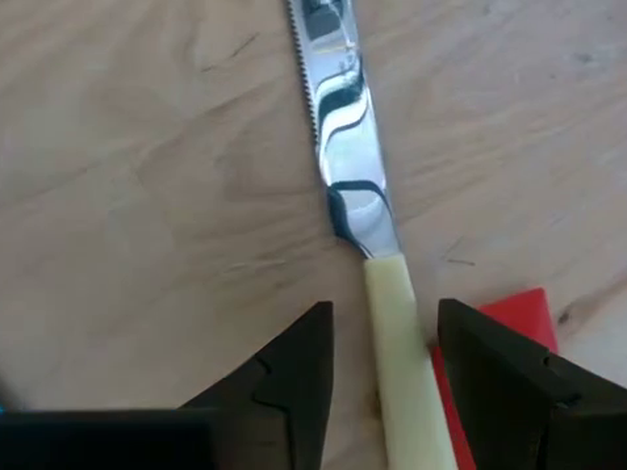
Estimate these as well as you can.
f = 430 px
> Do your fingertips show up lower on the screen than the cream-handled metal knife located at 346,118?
yes
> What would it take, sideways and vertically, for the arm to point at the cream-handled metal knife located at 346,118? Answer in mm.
left by 9 mm, up by 48 mm
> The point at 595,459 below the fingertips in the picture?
yes
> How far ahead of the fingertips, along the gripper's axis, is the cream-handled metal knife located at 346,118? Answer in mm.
~15 mm
